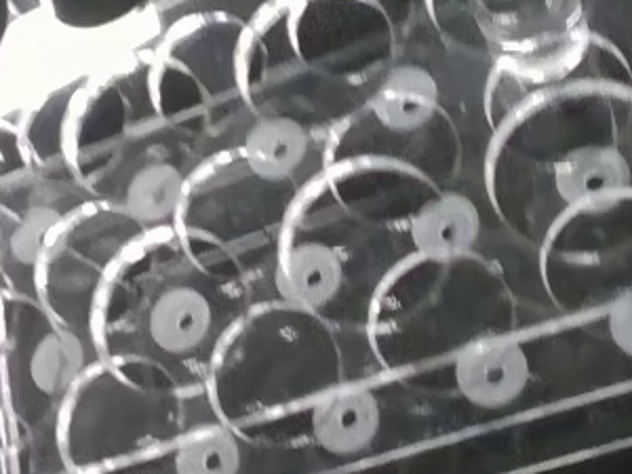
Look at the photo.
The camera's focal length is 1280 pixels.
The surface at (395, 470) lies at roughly 20.6 cm from the camera.
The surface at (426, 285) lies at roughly 21.3 cm from the camera.
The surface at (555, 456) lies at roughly 19.9 cm from the camera.
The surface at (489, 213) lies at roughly 21.3 cm from the camera.
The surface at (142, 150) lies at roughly 23.6 cm from the camera.
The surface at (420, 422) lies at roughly 20.7 cm from the camera.
